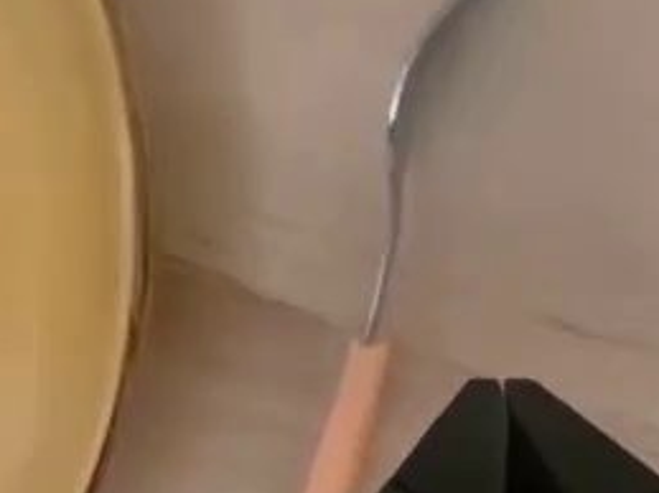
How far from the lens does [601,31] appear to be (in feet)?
0.50

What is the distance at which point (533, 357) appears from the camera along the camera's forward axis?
16.4 centimetres

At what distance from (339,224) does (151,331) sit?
49 mm

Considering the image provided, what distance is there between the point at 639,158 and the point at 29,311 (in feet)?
0.43

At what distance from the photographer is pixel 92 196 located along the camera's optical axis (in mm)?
169

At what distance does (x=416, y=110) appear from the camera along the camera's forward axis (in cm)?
16.5

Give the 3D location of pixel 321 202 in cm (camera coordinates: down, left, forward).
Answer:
(-0.9, 0.1, 17.2)

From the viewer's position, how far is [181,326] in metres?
0.18

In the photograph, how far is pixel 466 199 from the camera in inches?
6.44

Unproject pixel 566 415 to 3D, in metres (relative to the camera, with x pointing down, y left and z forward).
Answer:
(0.019, -0.027, 0.090)

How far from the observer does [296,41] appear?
17.0 cm

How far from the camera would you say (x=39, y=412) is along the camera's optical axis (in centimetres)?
18.1

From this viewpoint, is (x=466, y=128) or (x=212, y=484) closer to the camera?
(x=466, y=128)

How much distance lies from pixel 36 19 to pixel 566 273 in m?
0.12

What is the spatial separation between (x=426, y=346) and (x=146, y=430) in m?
0.07

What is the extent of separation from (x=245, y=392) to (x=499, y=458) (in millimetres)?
110

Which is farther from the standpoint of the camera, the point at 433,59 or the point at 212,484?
the point at 212,484

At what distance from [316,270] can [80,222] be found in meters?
0.05

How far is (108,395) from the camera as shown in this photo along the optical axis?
0.16 metres

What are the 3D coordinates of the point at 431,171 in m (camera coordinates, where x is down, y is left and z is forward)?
(-0.015, -0.021, 0.165)
